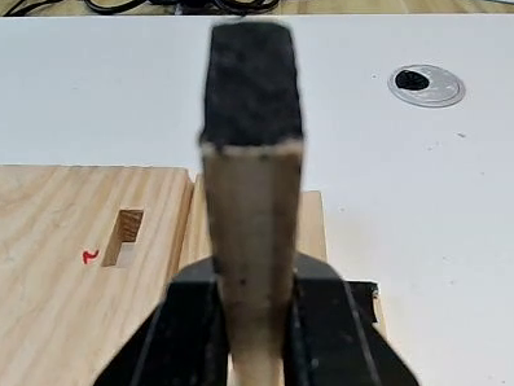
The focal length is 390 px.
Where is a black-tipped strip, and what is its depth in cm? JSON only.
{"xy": [249, 194], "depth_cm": 5.5}
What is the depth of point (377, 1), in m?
0.427
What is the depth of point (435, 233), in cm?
22.2
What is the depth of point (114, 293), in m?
0.174
